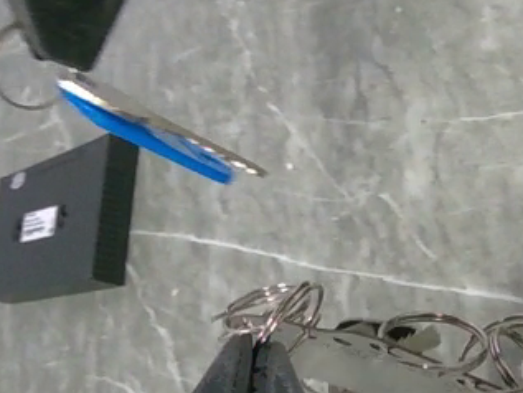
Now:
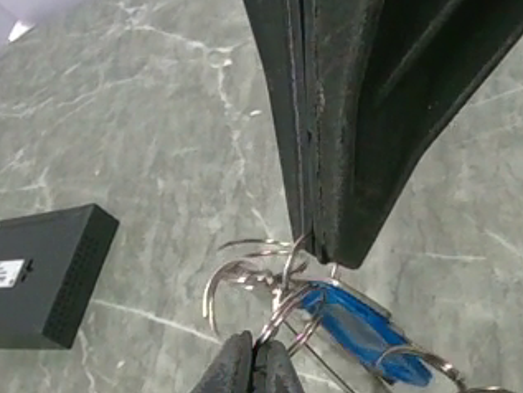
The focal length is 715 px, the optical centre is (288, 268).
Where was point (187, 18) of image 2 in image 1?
out of view
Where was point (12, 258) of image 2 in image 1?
[45, 206]
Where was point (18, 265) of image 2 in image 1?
[53, 211]
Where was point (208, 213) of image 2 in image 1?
[225, 118]
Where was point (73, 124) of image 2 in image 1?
hidden
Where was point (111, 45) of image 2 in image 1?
out of view
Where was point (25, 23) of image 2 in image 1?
out of view
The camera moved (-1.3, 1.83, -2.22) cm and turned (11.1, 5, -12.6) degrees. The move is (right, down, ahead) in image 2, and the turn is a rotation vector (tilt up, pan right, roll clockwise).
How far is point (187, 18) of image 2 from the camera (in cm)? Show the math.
Same point in image 1: out of view, so can't triangulate
Depth ≈ 60.8 cm
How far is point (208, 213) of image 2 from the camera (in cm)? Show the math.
Same point in image 1: (225, 118)
Lens distortion: small
Without the rotation = (225, 118) rotated by (-11.1, -5, 12.6) degrees = (183, 240)
Shift in y = 240 - 213 = 27 px
Pixels from centre = 240 - 268 = -28 px
Depth = (focal length * move down - pixels from centre * move ahead) / shift = (715 * 1.83 - (-28) * (-2.22)) / 27 = (1308.45 - 62.16) / 27 = 1246.29 / 27 = 46.2 cm
